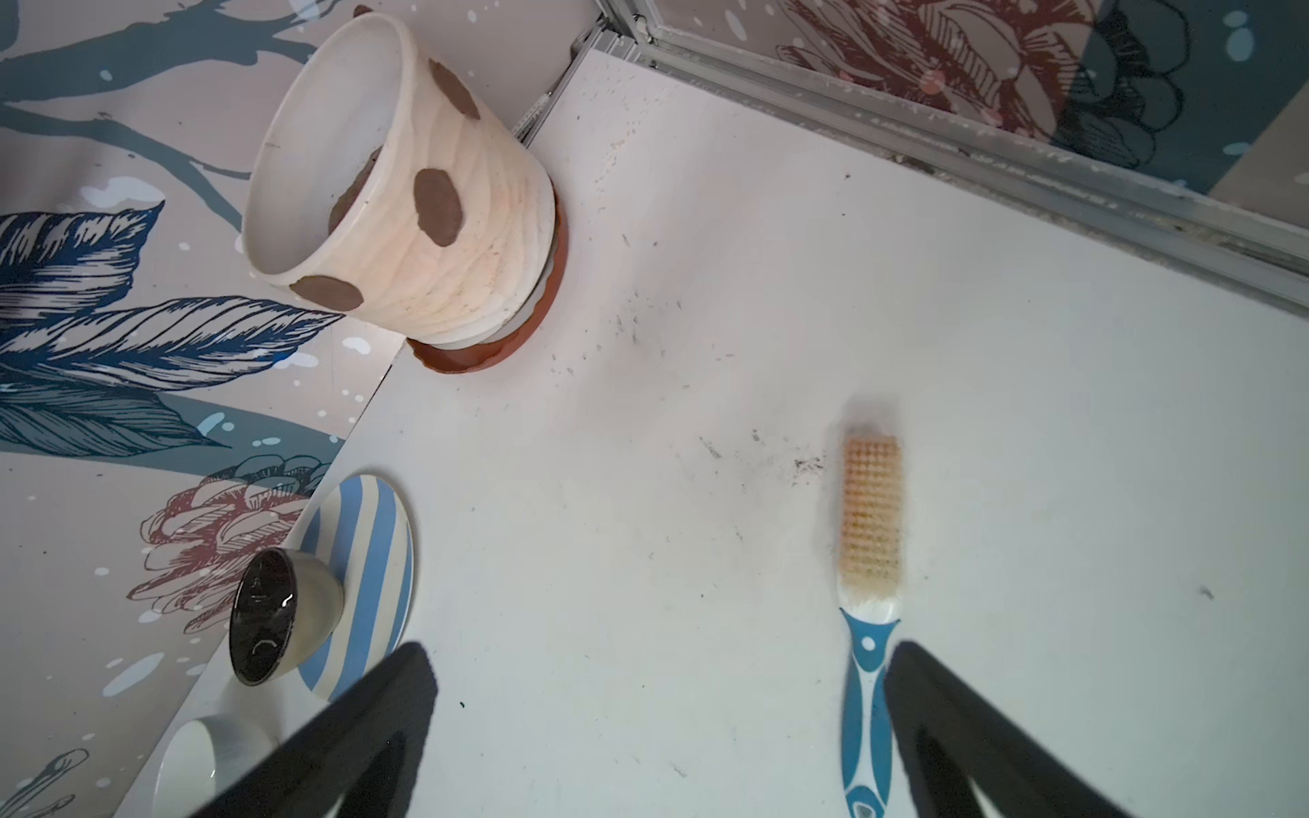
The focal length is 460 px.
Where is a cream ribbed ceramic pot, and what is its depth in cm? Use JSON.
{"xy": [429, 262], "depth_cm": 32.8}
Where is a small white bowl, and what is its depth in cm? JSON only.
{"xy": [215, 751], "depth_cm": 41.7}
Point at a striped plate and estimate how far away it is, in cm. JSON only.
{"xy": [356, 535], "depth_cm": 48.4}
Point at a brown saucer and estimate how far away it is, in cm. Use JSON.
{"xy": [447, 362], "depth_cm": 45.6}
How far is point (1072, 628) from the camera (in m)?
0.22
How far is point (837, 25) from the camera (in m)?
0.35
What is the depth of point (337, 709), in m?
0.07
